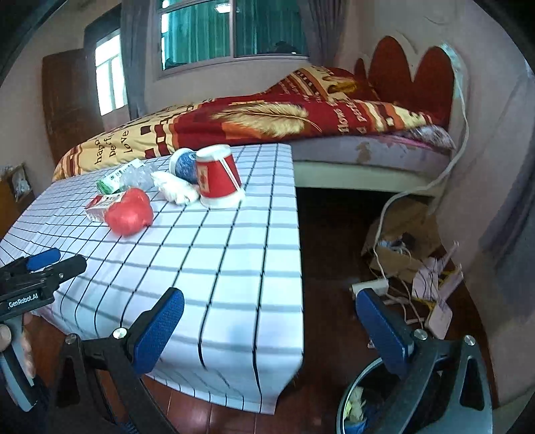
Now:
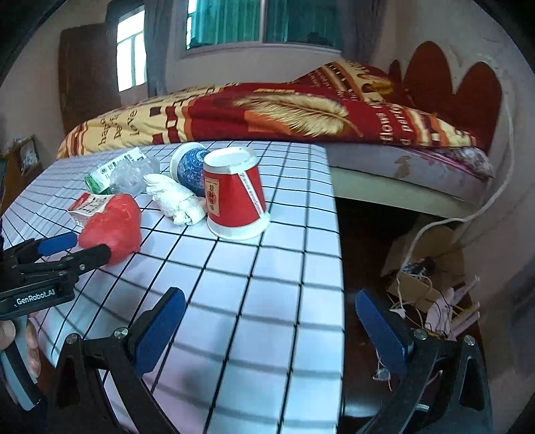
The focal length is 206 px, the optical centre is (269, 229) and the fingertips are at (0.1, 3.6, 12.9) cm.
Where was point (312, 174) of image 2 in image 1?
[277, 163]
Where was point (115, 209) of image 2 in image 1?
[131, 197]
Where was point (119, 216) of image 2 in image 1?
[135, 201]
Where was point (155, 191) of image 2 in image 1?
[161, 183]
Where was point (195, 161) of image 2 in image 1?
[188, 160]
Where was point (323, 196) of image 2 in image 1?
[286, 177]
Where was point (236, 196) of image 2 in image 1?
[219, 176]
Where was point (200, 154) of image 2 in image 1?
[191, 155]
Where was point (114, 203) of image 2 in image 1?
[130, 193]
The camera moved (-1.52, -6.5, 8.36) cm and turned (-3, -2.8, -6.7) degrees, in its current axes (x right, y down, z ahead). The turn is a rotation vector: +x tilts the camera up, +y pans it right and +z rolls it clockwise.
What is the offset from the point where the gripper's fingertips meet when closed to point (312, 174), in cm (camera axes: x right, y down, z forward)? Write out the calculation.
Match in image 1: (277, 163)
Lens distortion: small
Without the rotation = (277, 163) rotated by (3, 2.8, 6.7) degrees = (296, 153)
Parallax in y = 153 - 174 = -21 px
Pixels from centre = 153 - 229 = -76 px
Depth = (focal length · move down - pixels from centre · move ahead) / parallax = (206 · (-6.5) - (-76) · 8.36) / (-21) = (-1339 - (-635.36)) / (-21) = -703.64 / (-21) = 33.5 cm
Right of the camera ≈ 7.3 cm
Down from the camera ≈ -9.5 cm
Offset = (right, down, depth) - fingertips = (7.3, -9.5, 33.5) - (0.1, 3.6, 12.9) = (7.2, -13.1, 20.6) cm
If I closed now, would that point be between the fingertips? no
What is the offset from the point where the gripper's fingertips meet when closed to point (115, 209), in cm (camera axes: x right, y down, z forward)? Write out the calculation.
Match in image 1: (131, 197)
Lens distortion: too large to triangulate
Depth by eye ≈ 18.4 cm
Right of the camera ≈ -17.5 cm
Down from the camera ≈ -2.3 cm
Offset = (right, down, depth) - fingertips = (-17.5, -2.3, 18.4) - (0.1, 3.6, 12.9) = (-17.6, -5.9, 5.5) cm
If I closed now, would that point be between the fingertips? no
